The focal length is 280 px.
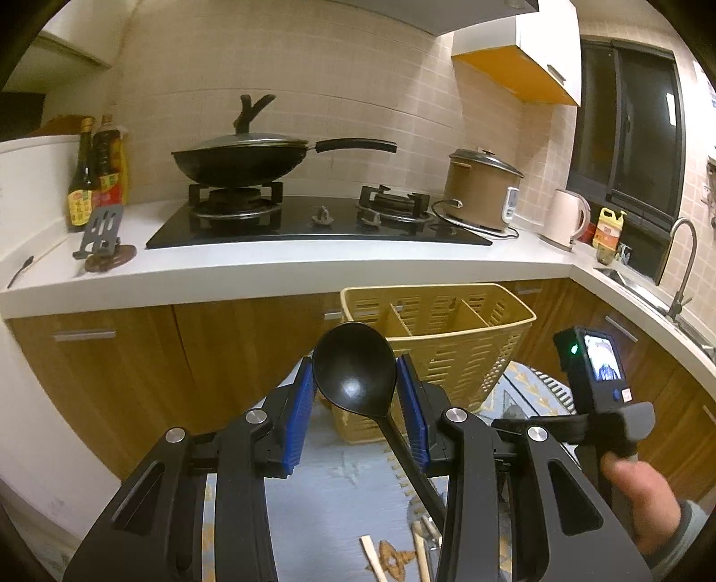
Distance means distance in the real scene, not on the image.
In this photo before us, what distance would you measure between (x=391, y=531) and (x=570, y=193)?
1213 mm

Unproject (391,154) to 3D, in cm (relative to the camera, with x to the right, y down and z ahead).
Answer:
(12.4, -52.5, 91.4)

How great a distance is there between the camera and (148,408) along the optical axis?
0.373 m

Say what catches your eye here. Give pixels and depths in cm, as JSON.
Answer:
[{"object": "kitchen bench", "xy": [287, 269], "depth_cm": 34.9}, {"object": "beige slotted utensil basket", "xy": [466, 354], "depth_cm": 21.5}, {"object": "black ladle", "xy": [355, 368], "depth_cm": 12.5}]

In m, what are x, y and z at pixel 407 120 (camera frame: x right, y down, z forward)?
(0.187, -0.659, 0.864)

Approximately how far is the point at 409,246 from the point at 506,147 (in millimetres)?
1093

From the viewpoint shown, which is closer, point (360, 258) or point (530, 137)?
point (360, 258)

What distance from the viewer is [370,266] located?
398mm

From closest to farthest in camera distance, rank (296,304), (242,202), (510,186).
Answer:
(296,304) < (242,202) < (510,186)

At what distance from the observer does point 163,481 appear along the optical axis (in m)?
0.046

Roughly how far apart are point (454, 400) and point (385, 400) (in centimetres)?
17.6

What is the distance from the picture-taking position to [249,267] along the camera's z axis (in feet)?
1.074

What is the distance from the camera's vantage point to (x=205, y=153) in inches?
15.30

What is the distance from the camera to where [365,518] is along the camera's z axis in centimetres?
18.4

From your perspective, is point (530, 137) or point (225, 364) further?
point (530, 137)

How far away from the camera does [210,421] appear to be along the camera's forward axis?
0.446m

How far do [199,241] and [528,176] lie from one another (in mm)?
1417

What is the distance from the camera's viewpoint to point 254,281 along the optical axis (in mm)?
339
